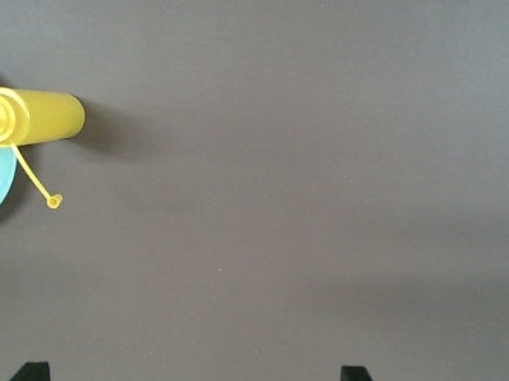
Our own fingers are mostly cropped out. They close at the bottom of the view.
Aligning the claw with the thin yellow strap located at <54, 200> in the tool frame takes 5 in left and 1 in up.
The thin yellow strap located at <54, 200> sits 11 in from the gripper's fingertips.
